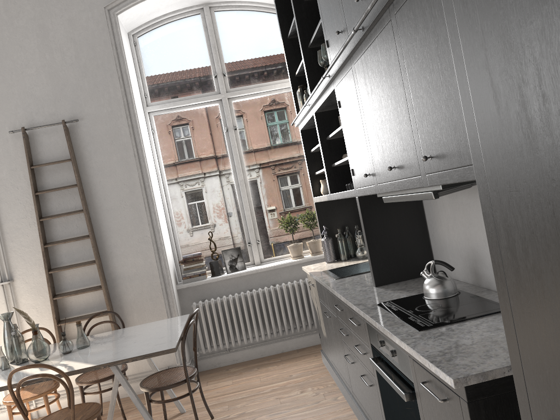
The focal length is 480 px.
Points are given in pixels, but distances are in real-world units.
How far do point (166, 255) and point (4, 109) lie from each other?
2.11 metres

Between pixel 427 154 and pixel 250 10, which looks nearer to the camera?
pixel 427 154

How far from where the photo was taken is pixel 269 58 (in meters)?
5.48

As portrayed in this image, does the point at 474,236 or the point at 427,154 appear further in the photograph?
the point at 474,236

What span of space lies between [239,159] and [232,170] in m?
0.14

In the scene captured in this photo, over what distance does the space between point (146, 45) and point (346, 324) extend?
12.7 feet

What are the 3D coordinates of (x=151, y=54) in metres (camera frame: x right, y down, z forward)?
(-1.42, -1.76, 5.35)

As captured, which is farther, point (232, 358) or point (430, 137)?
point (232, 358)

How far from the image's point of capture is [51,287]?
15.3 feet

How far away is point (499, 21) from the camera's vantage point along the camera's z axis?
95cm

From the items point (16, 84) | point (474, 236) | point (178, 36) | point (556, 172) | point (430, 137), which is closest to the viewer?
point (556, 172)

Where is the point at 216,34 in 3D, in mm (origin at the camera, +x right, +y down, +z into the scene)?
(-704, -2000, 5404)

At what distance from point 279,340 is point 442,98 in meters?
4.02

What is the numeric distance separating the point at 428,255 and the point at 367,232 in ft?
1.38

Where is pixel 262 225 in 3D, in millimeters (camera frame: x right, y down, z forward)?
(-201, 122, 5472)

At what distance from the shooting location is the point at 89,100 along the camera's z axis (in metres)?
4.80

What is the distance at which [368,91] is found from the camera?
243 centimetres

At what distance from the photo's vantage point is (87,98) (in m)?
4.79

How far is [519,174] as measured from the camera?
0.99 m

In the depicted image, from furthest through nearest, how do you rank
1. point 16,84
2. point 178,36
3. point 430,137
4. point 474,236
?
point 178,36
point 16,84
point 474,236
point 430,137

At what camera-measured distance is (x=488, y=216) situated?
114cm

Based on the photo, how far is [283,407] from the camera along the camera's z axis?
3.83 m

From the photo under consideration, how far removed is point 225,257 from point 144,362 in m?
1.33
